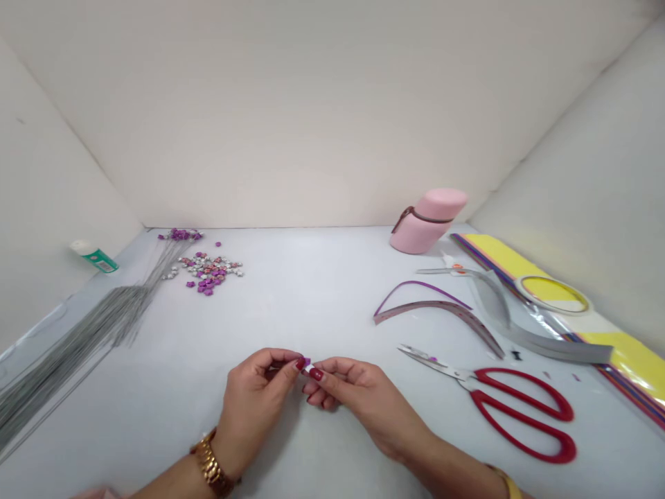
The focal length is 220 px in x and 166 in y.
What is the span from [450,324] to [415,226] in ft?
0.73

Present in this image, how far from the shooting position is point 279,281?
387mm

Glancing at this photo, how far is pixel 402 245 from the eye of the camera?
50.8cm

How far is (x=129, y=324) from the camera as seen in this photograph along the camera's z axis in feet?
0.85

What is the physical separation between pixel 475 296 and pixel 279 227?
16.46 inches

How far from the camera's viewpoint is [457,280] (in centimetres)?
47.3

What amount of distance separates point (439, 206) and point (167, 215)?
58.0cm

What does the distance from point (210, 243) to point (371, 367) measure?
40.3 cm

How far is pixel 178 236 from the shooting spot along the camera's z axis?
0.42 m

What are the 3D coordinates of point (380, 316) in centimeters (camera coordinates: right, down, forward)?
(6.8, 13.7, 36.4)

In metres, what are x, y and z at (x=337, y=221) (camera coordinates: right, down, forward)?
(0.007, -0.096, 0.587)

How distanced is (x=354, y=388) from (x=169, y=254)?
42.1 cm

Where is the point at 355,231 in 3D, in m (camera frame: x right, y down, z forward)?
(0.049, -0.059, 0.570)

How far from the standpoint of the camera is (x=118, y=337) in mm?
242

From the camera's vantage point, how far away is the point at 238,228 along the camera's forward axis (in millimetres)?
496

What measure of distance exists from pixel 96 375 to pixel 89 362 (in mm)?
26

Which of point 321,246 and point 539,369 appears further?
point 321,246

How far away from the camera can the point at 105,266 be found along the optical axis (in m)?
0.29

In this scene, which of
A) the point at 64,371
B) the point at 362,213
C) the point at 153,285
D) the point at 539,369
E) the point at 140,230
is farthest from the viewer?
the point at 362,213

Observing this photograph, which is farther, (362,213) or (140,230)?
(362,213)

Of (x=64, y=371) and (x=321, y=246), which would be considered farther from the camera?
(x=321, y=246)

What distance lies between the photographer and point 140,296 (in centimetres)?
29.4

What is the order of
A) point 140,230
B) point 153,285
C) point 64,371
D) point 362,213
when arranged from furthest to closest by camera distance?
point 362,213
point 140,230
point 153,285
point 64,371
